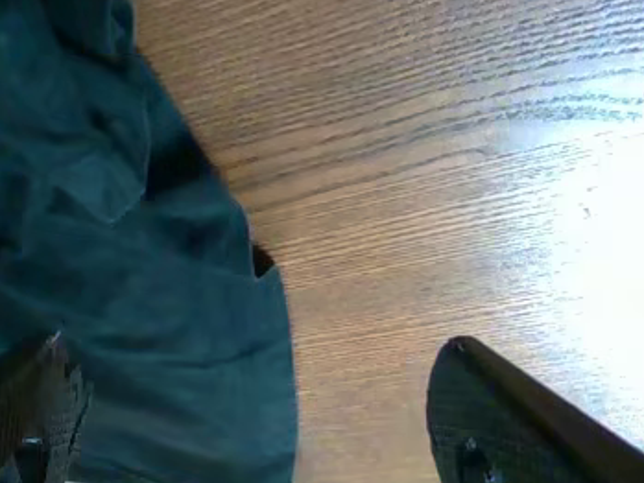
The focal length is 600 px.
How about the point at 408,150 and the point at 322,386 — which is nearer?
the point at 408,150

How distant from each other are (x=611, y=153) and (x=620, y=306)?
71mm

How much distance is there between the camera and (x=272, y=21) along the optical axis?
19.6cm

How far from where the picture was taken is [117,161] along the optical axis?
0.202 m

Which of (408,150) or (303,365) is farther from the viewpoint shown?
(303,365)

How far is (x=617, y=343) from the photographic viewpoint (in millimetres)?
267

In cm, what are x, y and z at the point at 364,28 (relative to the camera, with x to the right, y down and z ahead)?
(1.3, -6.8, 19.8)

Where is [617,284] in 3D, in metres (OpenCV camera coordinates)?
(0.116, 0.018, 0.250)

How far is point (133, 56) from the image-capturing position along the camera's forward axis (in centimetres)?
19.9

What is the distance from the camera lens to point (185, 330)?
0.884 feet

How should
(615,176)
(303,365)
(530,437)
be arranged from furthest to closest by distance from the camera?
(303,365) → (615,176) → (530,437)

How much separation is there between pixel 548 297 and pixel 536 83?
9.2 centimetres

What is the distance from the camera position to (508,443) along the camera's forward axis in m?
0.078

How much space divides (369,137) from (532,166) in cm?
5.8

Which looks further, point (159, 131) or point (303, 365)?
point (303, 365)

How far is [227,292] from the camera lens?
0.841 ft

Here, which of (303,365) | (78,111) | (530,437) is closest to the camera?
(530,437)

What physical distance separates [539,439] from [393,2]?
0.512 ft

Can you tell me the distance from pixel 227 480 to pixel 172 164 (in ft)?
0.649

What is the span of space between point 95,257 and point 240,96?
97mm

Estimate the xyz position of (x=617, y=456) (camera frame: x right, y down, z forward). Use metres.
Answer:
(0.031, 0.023, 0.066)

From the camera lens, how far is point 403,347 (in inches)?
10.71

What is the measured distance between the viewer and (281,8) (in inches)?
7.64
